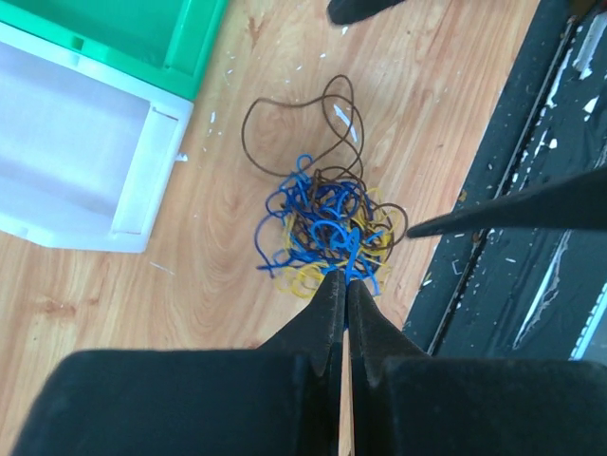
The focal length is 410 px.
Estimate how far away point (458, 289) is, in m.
0.366
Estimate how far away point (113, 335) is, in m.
0.351
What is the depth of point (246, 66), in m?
0.323
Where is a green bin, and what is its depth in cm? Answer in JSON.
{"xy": [150, 37], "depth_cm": 31.3}
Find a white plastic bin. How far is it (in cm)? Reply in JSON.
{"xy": [61, 130], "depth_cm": 32.1}
